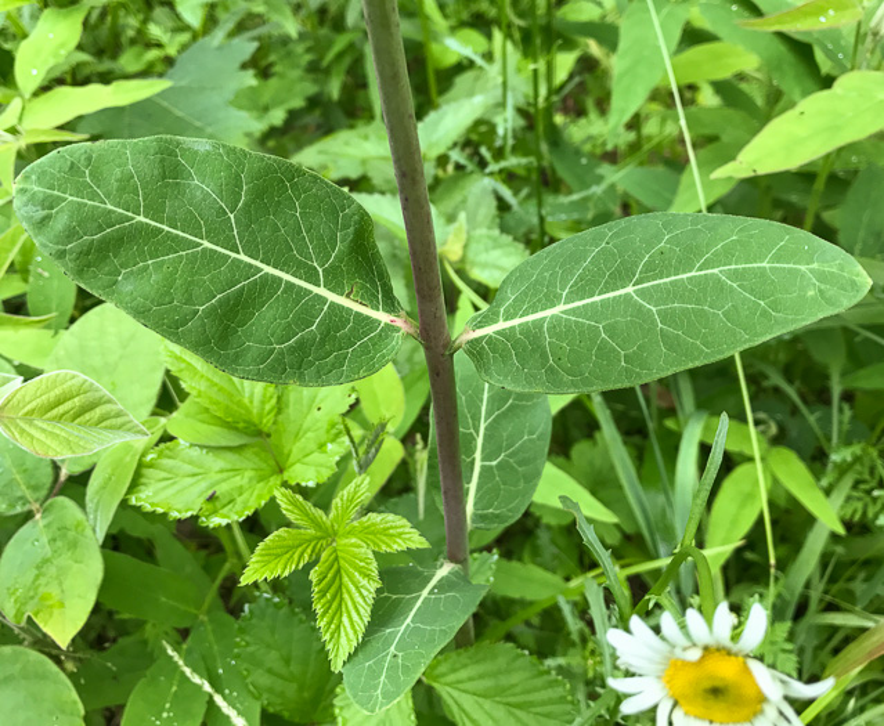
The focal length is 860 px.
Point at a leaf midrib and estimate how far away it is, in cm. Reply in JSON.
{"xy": [242, 259], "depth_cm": 20.5}
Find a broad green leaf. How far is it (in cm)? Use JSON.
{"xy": [653, 302], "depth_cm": 20.9}
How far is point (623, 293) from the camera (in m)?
0.213
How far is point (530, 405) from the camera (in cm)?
30.6
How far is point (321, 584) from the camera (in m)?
0.254
